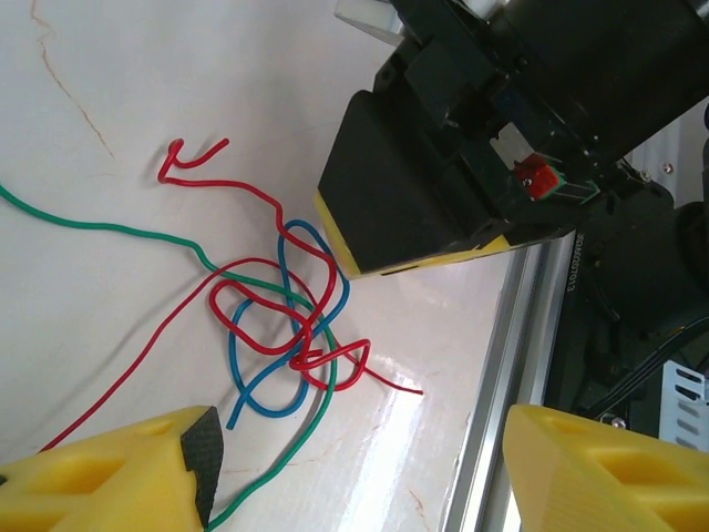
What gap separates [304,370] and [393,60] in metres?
0.13

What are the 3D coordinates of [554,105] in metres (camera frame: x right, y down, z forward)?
(0.049, -0.039, 0.105)

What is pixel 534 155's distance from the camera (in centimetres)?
9.9

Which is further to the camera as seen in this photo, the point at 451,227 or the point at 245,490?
the point at 245,490

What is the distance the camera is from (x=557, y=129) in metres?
0.10

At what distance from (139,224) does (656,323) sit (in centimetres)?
27.4

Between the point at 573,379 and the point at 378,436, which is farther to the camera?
the point at 573,379

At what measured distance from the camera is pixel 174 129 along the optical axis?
22.0 cm

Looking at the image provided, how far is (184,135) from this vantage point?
0.724 feet

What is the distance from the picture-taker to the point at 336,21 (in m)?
0.28

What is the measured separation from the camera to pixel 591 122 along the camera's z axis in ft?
0.35

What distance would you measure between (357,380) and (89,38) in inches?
8.67

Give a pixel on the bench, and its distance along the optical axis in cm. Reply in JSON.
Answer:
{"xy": [110, 67], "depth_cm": 22.0}

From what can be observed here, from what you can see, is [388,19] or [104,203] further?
[104,203]

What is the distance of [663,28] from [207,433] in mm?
130

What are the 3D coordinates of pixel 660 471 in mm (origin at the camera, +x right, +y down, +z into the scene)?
(48, 32, 67)

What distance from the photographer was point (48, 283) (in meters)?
0.18

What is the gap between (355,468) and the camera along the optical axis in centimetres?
19.4

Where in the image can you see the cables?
(290,321)
